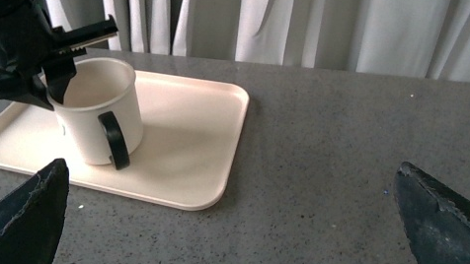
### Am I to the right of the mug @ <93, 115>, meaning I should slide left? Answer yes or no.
Yes

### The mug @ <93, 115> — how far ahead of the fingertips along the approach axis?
9.3 in

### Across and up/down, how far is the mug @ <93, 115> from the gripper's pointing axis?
4.4 in left; 5.7 in down

